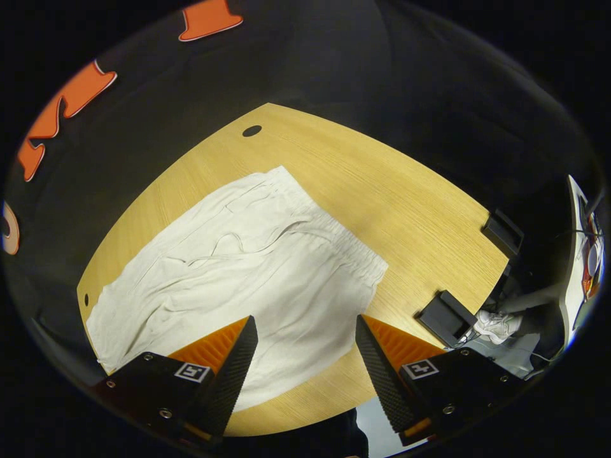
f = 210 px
Which is farther from the spot the photo was taken from, the spot at (154, 282) or the spot at (375, 299)? The spot at (154, 282).
Which is farther from the spot the photo was taken from, the spot at (408, 249) or the spot at (316, 192)? The spot at (316, 192).
Which is farther from the spot the photo was taken from, the spot at (349, 173) or the spot at (404, 284)? The spot at (349, 173).
What's the depth of the spot at (195, 243) in this frame? 30.6 cm.
Determine the distance from the spot at (154, 282) to the spot at (195, 243). 12.1 cm.
